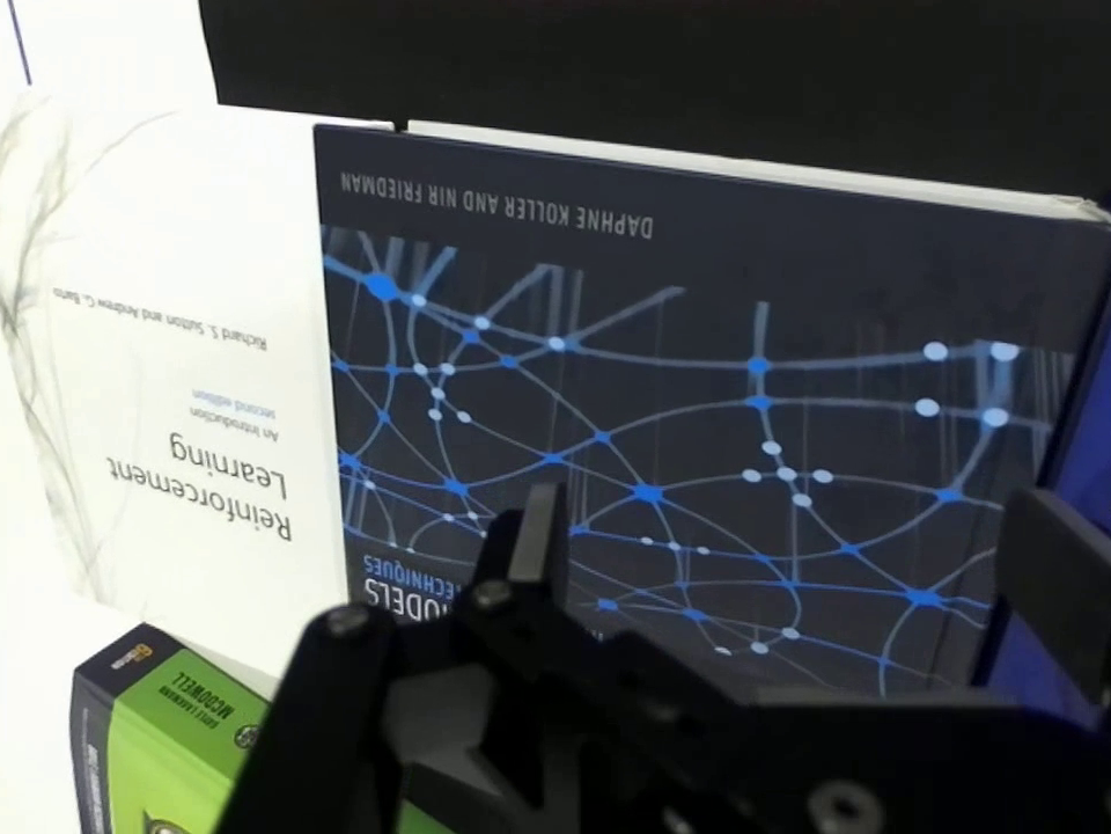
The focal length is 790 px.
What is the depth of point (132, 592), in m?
0.383
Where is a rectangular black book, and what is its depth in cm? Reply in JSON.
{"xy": [752, 345], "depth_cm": 20.9}
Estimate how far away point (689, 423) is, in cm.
22.3
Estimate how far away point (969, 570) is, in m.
0.208
